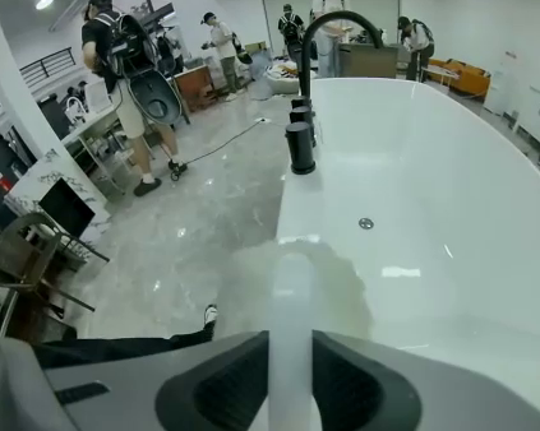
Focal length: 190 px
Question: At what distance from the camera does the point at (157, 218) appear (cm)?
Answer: 135.3 cm

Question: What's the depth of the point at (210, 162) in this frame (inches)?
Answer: 69.2 in

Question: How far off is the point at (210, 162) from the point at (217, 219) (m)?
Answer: 0.809 m

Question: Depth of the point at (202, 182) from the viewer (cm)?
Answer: 153.4 cm

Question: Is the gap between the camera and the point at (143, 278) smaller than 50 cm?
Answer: no

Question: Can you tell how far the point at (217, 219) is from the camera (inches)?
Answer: 46.5 in

